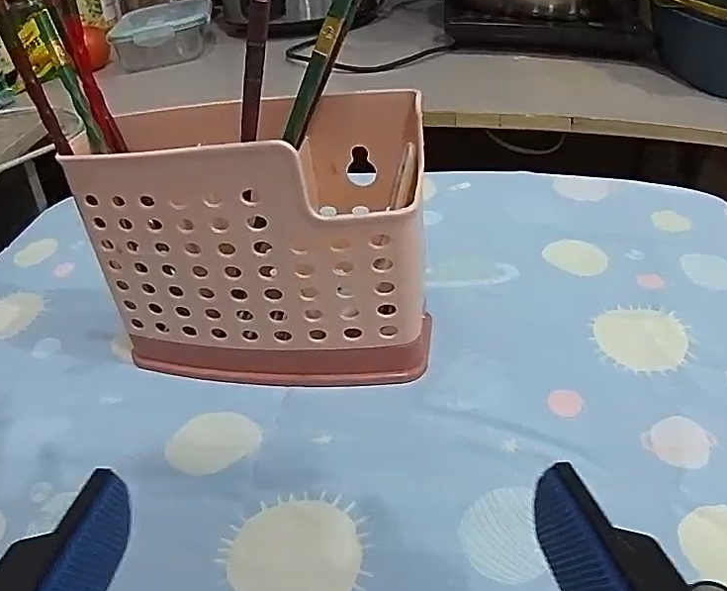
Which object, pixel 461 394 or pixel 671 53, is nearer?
pixel 461 394

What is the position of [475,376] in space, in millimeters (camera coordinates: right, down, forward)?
(62, 45, 337)

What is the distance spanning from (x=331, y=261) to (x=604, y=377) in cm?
16.6

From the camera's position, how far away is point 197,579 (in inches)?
9.82

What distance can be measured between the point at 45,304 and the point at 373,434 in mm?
288

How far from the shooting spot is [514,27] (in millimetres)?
707

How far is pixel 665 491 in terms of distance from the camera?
0.856ft

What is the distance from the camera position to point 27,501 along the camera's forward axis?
0.939 ft

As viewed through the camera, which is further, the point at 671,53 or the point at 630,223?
the point at 671,53

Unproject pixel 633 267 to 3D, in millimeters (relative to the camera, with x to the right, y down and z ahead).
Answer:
(193, -21, 408)

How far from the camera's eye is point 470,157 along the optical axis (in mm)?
617

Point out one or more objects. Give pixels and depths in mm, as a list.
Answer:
- chopsticks [72,69]: 305 mm

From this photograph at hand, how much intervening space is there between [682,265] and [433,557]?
289 mm

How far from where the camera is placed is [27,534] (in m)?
0.269

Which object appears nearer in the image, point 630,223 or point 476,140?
point 630,223

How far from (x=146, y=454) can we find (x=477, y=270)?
0.245 meters

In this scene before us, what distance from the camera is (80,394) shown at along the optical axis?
0.351 metres

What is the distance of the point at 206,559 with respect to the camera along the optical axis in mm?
257
